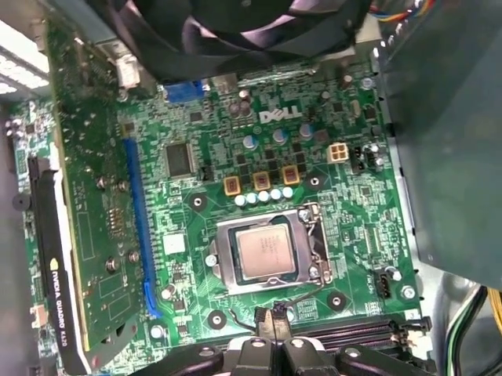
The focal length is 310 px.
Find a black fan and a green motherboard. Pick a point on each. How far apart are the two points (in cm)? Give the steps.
Black fan: at (236, 31), depth ≈ 11.9 cm
Green motherboard: at (346, 204), depth ≈ 19.4 cm
Difference in the image plane ≈ 9.5 cm
Depth difference = 19.4 − 11.9 = 7.5 cm
Total distance = √(difference in the image plane² + depth difference²) = √(9.5² + 7.5²) = 12.1 cm
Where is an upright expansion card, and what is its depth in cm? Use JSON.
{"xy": [86, 196], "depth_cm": 14.2}
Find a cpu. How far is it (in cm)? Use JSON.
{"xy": [267, 255], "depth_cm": 18.9}
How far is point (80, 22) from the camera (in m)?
0.150
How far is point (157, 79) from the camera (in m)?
0.143
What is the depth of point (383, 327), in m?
0.183
